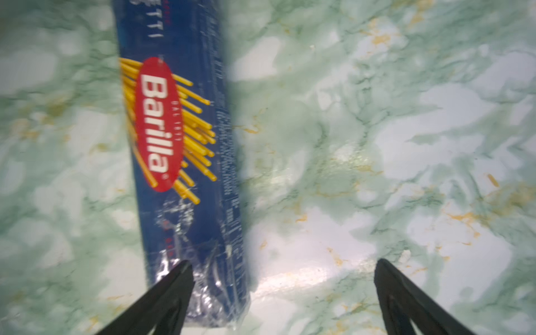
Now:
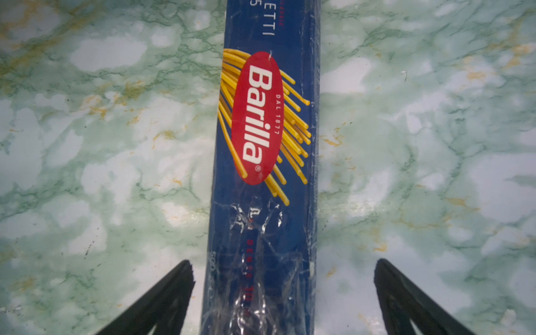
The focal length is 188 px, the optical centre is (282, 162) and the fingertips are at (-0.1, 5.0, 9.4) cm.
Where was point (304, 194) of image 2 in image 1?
[214, 190]
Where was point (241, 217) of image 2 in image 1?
[158, 221]
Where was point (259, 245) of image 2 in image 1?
[177, 241]
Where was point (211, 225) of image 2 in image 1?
[140, 230]
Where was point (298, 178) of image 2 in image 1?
[206, 177]
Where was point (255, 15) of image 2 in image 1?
[140, 17]
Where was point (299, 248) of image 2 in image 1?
[214, 236]
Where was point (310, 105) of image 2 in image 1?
[210, 104]
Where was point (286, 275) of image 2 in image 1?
[204, 260]
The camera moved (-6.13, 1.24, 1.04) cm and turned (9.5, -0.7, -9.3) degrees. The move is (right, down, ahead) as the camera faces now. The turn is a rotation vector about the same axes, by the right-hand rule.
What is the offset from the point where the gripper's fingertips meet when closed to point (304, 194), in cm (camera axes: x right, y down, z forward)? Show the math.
In image 1: (214, 190)
Lens distortion: small
Corrected for the turn = (214, 190) rotated by (-9.5, 0.7, 9.3) degrees = (208, 211)
Disparity in x = 208 - 304 = -96 px
Pixels from centre = 208 - 282 = -74 px
Depth = (focal length × move right - pixels from centre × move ahead) / disparity = (188 × (-6.13) - (-74) × 1.04) / (-96) = (-1152.44 - (-76.96)) / (-96) = -1075.48 / (-96) = 11.2 cm
Right of the camera = (x - centre x) × depth / focal length = (304 - 282) × 11.2 / 188 = 1.3 cm
Down from the camera = (y - centre y) × depth / focal length = (194 - 162) × 11.2 / 188 = 1.9 cm
Offset = (right, down, depth) - fingertips = (1.3, 1.9, 11.2) - (-0.1, 5.0, 9.4) = (1.4, -3.1, 1.8) cm
Between the fingers? no
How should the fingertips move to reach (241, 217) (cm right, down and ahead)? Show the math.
In image 1: (158, 221)
Lens distortion: small
Corrected for the turn = (158, 221) rotated by (-9.5, 0.7, 9.3) degrees = (143, 234)
Disparity in x = 143 - 241 = -98 px
Pixels from centre = 143 - 282 = -139 px
Depth = (focal length × move right - pixels from centre × move ahead) / disparity = (188 × (-6.13) - (-139) × 1.04) / (-98) = (-1152.44 - (-144.56)) / (-98) = -1007.88 / (-98) = 10.3 cm
Right of the camera ≈ -2.3 cm
Down from the camera ≈ 2.8 cm
Offset = (right, down, depth) - fingertips = (-2.3, 2.8, 10.3) - (-0.1, 5.0, 9.4) = (-2.2, -2.2, 0.9) cm
Between the fingers? no
